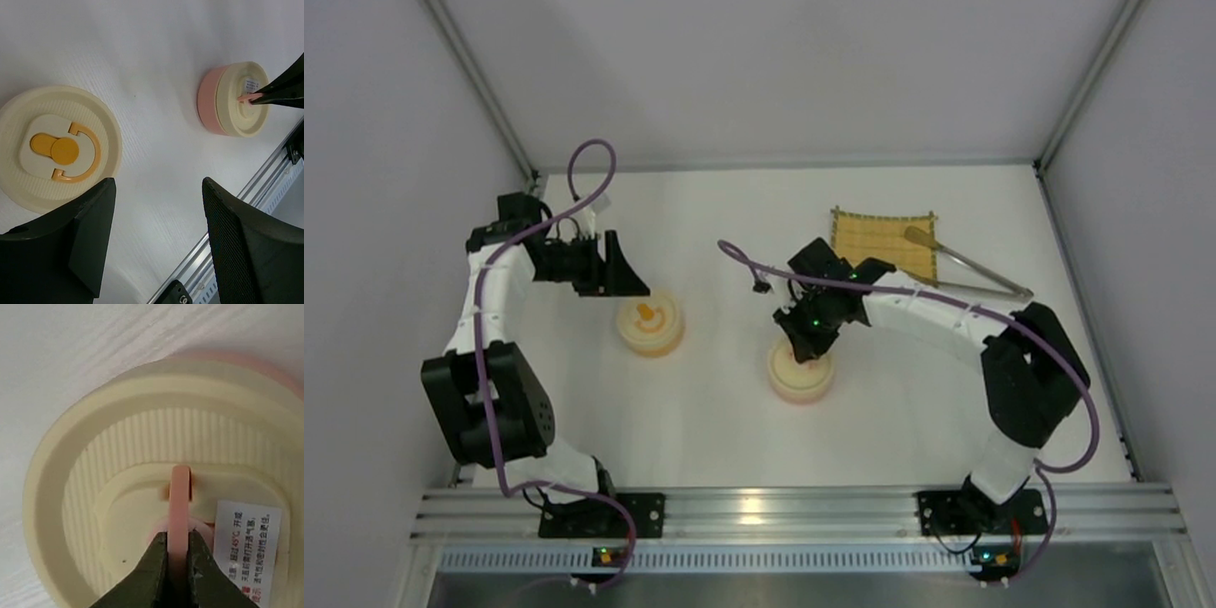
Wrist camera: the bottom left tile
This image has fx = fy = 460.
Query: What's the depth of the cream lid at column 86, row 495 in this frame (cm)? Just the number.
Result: 15.2
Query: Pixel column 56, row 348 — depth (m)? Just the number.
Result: 0.208
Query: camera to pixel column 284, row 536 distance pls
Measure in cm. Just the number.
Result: 14.2
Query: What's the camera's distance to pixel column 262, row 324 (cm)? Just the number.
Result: 17.9
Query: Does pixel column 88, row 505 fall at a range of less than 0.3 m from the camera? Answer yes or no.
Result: yes
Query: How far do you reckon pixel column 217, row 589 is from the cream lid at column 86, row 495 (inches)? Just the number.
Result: 2.8
